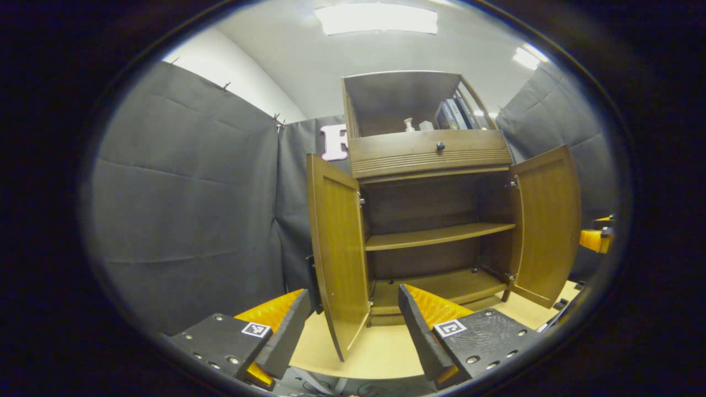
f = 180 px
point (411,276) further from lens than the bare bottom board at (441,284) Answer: Yes.
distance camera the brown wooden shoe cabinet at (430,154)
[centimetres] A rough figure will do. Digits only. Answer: 53
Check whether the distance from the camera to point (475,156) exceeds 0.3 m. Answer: Yes.
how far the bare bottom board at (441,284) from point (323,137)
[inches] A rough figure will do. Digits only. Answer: 57
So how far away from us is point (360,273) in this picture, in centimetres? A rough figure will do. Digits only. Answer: 47
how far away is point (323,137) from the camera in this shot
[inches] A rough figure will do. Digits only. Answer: 55
